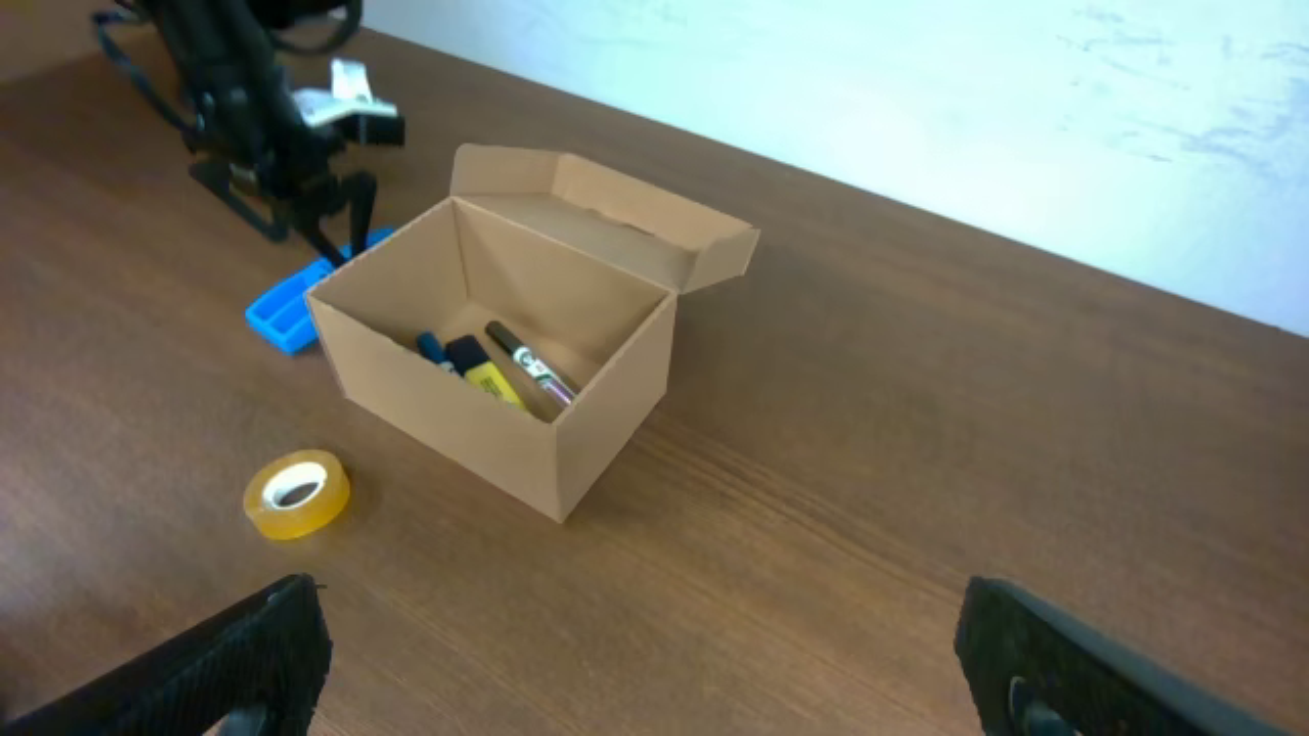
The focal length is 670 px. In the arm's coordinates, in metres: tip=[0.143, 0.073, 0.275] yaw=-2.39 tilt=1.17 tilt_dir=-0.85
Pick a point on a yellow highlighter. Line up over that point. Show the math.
Yellow highlighter: at (465, 354)
Going straight down, the gripper lands: below the picture
Gap right in the picture ≈ -0.123 m
Gap up in the picture ≈ 0.302 m
Picture right, in the arm's axes = (cos(yaw), sin(yaw)) = (cos(-2.39), sin(-2.39)) = (-0.731, -0.683)
Picture up, in the arm's axes = (-sin(yaw), cos(yaw)) = (0.683, -0.731)
Move = gap right × picture right + gap up × picture up = -0.123 × (-0.731, -0.683) + 0.302 × (0.683, -0.731) = (0.296, -0.137) m
Goal = tip + move = (0.143, 0.073) + (0.296, -0.137) = (0.439, -0.064) m
Distance to move = √(0.296² + (-0.137)²) = 0.326 m
Lined up to begin with (within 0.02 m)? 0.326 ≥ 0.02, so no
